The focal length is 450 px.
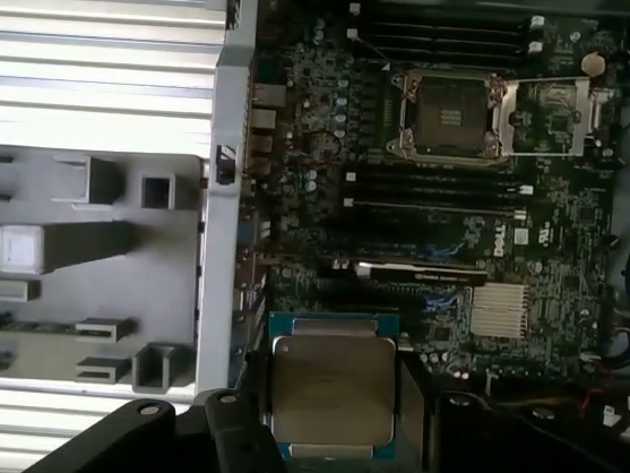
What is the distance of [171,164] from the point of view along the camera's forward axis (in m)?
0.389

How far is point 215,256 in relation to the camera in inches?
8.91

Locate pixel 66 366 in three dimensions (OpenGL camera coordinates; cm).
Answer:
(-22.5, -11.7, -39.4)

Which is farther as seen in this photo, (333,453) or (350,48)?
(350,48)

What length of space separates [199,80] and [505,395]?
1.234 feet

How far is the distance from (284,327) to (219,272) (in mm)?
79

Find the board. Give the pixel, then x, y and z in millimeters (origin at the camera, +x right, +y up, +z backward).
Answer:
(309, 102), at (-5, 111, -370)

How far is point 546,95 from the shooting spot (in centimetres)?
37.5

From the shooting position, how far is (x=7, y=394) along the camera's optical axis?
1.323ft

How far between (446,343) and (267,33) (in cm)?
29.2

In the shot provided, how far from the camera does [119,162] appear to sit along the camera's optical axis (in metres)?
0.388

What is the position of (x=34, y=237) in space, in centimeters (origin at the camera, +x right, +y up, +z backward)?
(-16.3, 0.0, -25.1)

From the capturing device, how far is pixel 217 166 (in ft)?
0.735

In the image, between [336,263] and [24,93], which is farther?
[24,93]

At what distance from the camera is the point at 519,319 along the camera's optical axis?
0.378 m

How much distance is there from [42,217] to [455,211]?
0.360 m

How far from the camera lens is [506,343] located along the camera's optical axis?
1.253ft
